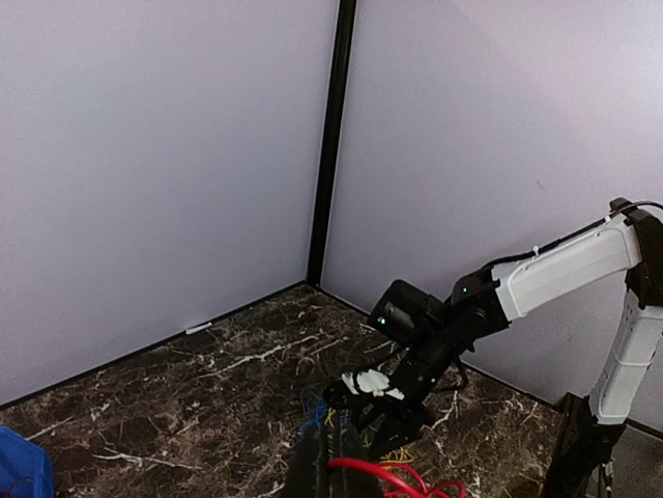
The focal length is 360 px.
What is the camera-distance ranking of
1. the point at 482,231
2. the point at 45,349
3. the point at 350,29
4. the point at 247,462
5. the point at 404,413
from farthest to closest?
the point at 350,29 → the point at 482,231 → the point at 45,349 → the point at 247,462 → the point at 404,413

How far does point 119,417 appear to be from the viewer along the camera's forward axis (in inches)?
18.15

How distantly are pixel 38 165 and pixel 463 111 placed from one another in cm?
75.4

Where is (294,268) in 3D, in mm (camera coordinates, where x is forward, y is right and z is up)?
(952, -75, -47)

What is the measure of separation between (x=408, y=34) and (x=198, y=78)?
0.453 meters

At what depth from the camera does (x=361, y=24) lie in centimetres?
72.9

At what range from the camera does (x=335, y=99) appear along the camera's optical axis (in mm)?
811

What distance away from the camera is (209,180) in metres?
0.650

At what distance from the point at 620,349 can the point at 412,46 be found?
684mm

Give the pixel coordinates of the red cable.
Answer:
(399, 479)

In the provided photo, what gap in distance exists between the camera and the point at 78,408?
1.480 feet

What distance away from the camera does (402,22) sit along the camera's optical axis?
662mm

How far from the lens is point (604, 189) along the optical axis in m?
0.491

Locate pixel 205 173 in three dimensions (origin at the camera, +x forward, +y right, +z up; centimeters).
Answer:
(63.8, -22.2, 14.5)

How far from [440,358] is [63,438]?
565 mm

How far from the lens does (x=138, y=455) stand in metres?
0.407

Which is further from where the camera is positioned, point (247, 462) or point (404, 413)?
point (247, 462)

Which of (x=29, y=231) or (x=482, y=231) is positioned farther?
(x=482, y=231)
